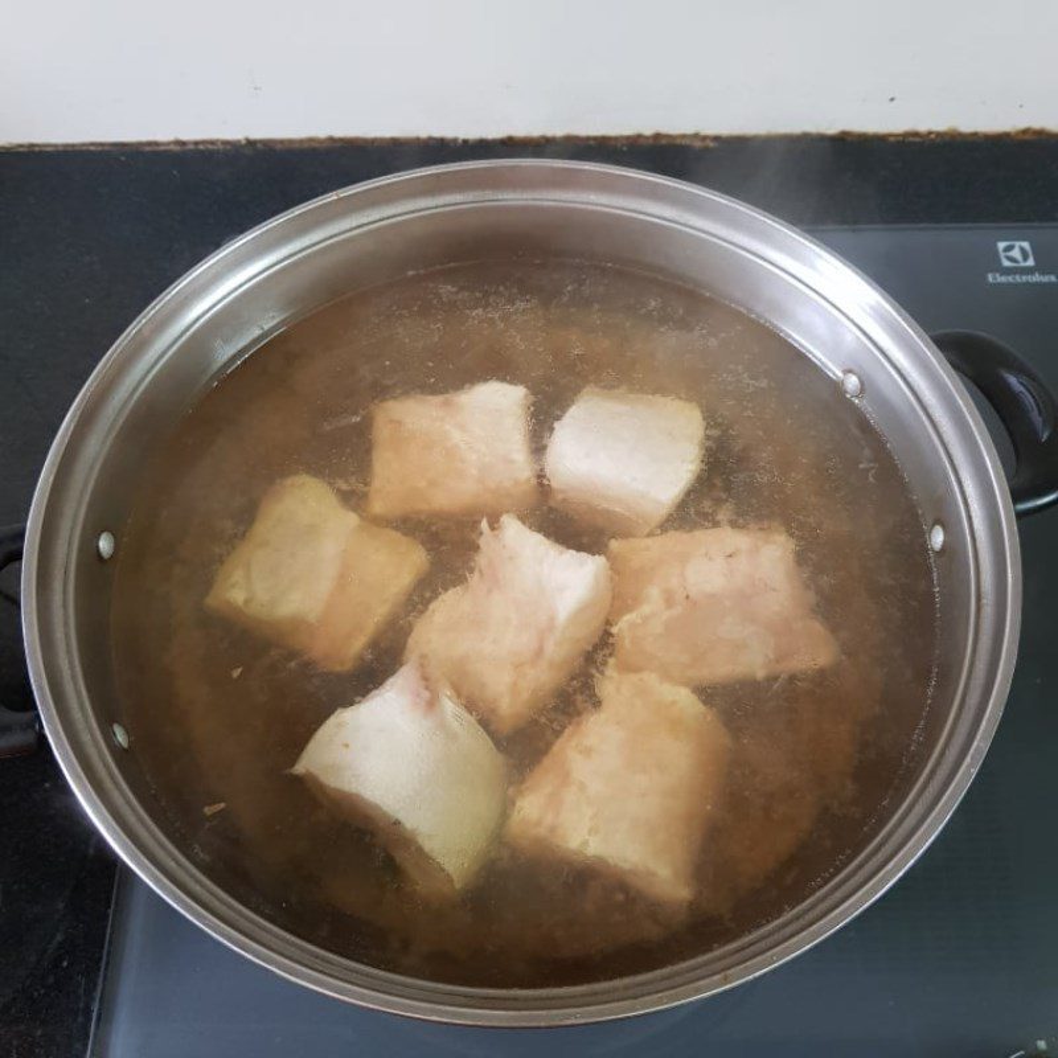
(1) Is the pot rim's width bigger than 10 centimetres? Write 1 for yes and 0 for no.
Solution: 1
(2) the pale meat chunk near column 714, row 607 how wide
(in centimeters) Leave out the unit.
Solution: 8
(3) I'm trying to figure out if the pale meat chunk near column 714, row 607 or the pot rim is closer to the camera. Which?
Solution: pot rim
